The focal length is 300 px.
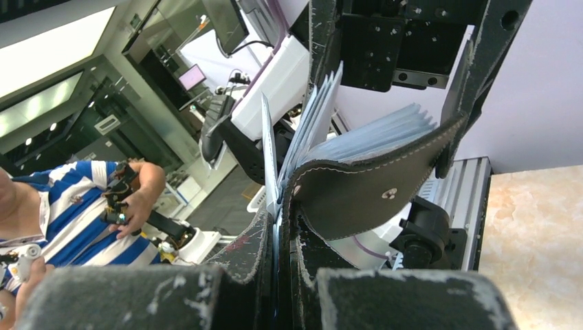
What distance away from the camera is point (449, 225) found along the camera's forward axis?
0.564 metres

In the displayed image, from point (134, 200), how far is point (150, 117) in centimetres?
406.8

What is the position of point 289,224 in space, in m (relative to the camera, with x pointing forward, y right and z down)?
(0.110, -0.001, 0.021)

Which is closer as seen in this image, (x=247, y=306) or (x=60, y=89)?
(x=247, y=306)

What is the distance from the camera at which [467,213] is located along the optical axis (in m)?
0.563

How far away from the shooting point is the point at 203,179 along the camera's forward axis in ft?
14.609

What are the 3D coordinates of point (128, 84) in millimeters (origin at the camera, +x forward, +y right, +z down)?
(4475, -2480, -1247)

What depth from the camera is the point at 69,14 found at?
3.362m

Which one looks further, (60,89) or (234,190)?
(60,89)

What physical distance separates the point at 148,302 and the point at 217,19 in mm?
757

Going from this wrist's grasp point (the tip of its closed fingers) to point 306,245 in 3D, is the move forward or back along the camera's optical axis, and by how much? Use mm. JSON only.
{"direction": "back", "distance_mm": 58}

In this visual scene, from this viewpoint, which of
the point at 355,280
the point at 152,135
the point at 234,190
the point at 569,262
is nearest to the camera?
the point at 355,280

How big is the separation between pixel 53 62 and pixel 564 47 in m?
5.216

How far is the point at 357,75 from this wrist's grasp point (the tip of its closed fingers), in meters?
0.119

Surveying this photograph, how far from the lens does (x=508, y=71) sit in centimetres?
52.3

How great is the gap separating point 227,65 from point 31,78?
276.1 centimetres

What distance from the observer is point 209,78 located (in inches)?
138.36

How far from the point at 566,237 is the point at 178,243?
0.956 m

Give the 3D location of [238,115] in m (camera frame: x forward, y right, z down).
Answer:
(0.430, -0.076, -0.075)

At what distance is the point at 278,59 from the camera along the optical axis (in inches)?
13.25

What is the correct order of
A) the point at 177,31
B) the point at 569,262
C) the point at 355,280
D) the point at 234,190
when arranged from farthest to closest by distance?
the point at 177,31 > the point at 234,190 > the point at 569,262 > the point at 355,280

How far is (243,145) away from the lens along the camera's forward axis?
45.1cm

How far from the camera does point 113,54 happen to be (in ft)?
14.367

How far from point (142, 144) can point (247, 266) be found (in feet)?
16.930

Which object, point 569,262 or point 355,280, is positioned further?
point 569,262

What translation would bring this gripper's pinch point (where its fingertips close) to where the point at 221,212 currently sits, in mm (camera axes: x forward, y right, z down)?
(3331, -815, 506)

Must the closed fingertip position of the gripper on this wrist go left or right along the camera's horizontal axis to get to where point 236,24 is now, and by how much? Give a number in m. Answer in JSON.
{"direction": "left", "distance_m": 0.102}
